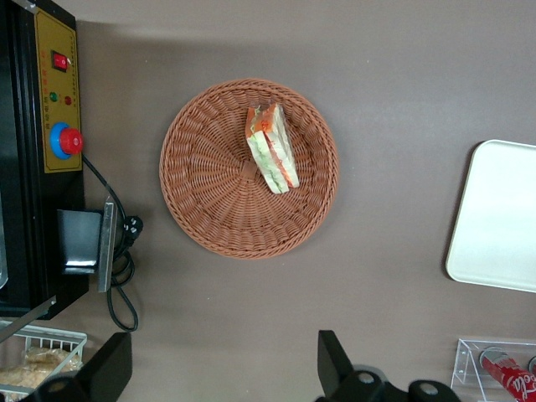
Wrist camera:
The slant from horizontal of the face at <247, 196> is 2 deg.
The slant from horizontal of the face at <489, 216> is 1 deg.
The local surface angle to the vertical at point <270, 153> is 47 deg.
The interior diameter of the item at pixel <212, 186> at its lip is 275 millimetres.
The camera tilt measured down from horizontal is 82 deg.
